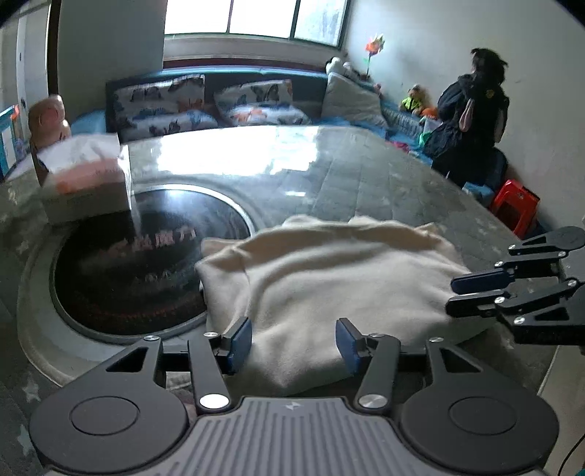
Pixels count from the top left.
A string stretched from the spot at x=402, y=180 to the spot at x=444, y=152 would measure 98 cm.
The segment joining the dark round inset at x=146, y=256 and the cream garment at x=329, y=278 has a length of 18 cm.
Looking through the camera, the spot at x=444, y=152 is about 117 cm away.
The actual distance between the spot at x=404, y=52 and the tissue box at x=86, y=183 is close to 278 cm.
